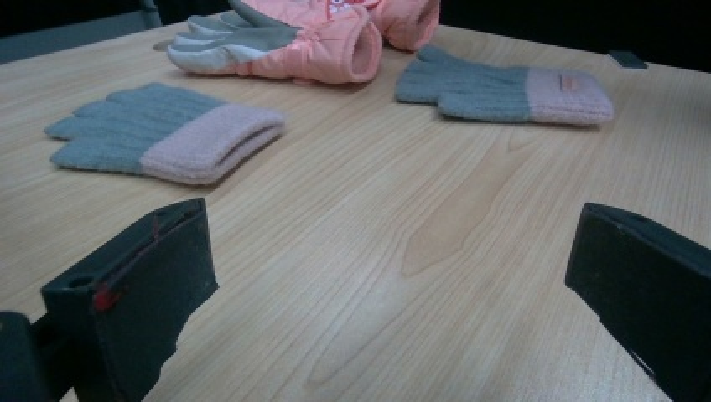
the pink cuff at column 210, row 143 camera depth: 0.214 m
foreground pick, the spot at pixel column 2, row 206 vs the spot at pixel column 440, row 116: The spot at pixel column 2, row 206
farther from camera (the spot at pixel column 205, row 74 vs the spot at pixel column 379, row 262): The spot at pixel column 205, row 74
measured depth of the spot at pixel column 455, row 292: 0.152 m
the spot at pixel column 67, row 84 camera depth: 0.332 m
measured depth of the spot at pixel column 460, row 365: 0.128 m
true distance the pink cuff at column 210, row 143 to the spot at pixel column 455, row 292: 0.159 m
